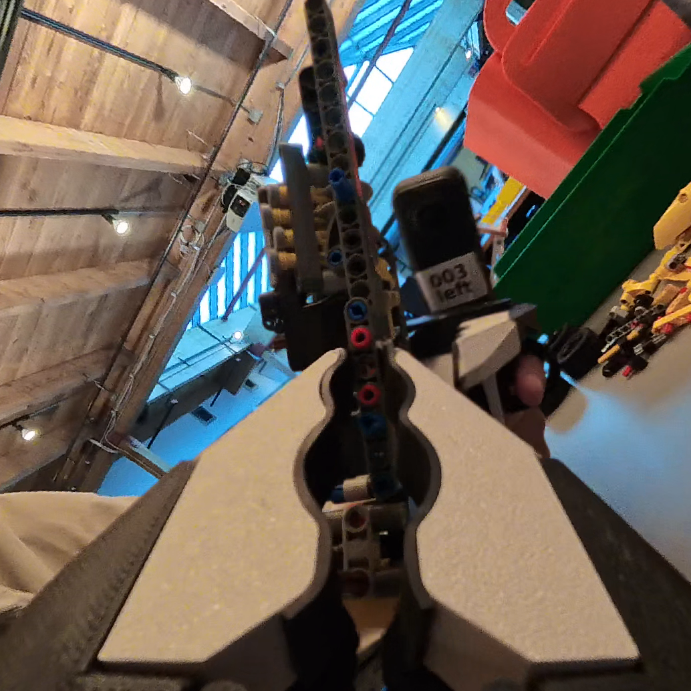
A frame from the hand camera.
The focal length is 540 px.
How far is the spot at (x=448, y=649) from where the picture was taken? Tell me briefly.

In camera coordinates, the spot at (x=448, y=649) has a depth of 6.4 centimetres.

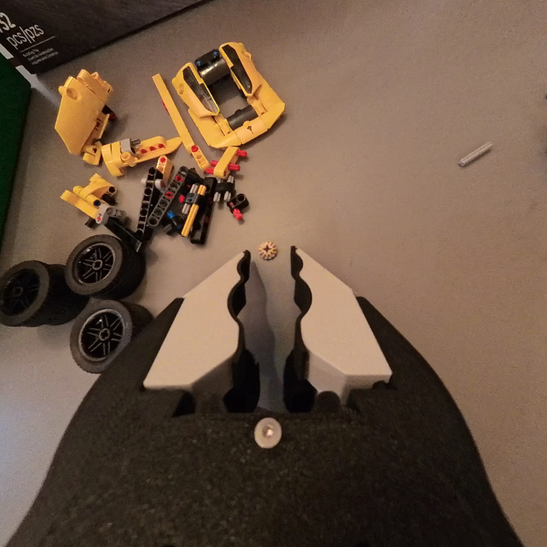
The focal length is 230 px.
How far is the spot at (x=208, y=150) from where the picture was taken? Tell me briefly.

In camera coordinates, the spot at (x=208, y=150) has a depth of 19.2 centimetres.

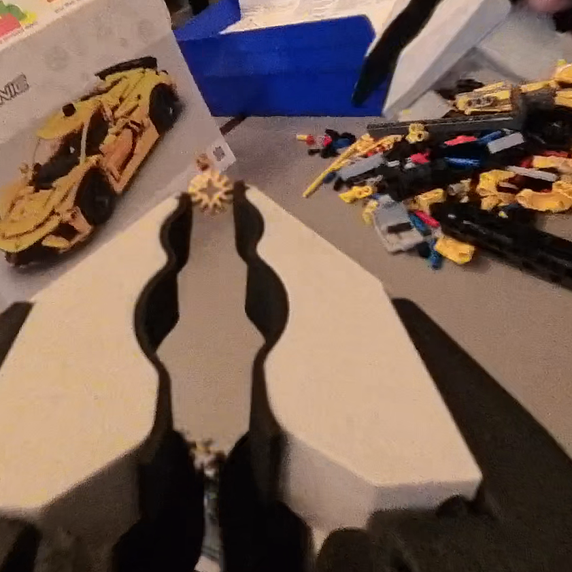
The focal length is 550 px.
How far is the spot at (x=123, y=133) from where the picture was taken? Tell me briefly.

In camera coordinates, the spot at (x=123, y=133) has a depth of 45.7 centimetres.

